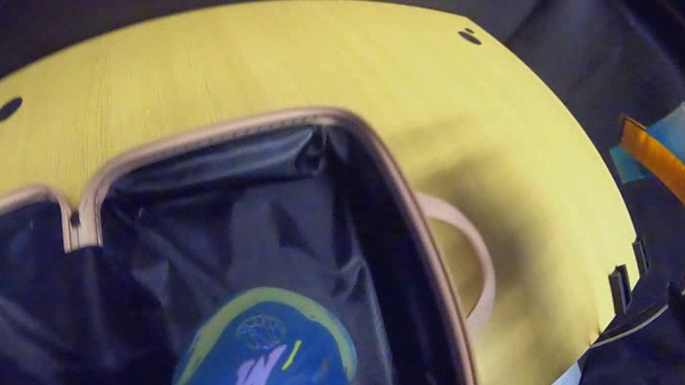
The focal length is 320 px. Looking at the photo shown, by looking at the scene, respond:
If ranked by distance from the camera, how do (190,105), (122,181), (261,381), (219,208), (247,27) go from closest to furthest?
(261,381), (122,181), (219,208), (190,105), (247,27)

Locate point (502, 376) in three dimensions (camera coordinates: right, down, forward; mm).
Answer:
(199, 213, 260)

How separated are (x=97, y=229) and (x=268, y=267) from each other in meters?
0.136

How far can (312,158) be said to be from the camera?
25.2cm

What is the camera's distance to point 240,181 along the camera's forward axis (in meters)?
0.237

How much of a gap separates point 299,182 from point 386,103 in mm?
194

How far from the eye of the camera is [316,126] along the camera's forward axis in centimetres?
23.0

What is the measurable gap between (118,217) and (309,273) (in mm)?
163

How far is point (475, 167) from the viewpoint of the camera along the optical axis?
375mm

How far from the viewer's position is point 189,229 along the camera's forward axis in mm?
224

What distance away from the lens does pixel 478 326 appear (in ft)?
0.881

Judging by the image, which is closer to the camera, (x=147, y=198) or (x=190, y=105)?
(x=147, y=198)

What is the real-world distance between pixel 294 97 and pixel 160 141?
190 millimetres

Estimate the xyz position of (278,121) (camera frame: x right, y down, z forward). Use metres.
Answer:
(-0.043, -0.059, 0.216)

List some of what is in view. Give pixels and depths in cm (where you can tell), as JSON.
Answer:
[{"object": "blue bottle", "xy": [264, 367]}, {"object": "suitcase", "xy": [189, 154], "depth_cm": 20.3}]

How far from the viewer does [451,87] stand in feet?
1.441

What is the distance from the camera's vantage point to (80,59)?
1.010 ft

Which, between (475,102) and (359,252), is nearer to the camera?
(359,252)
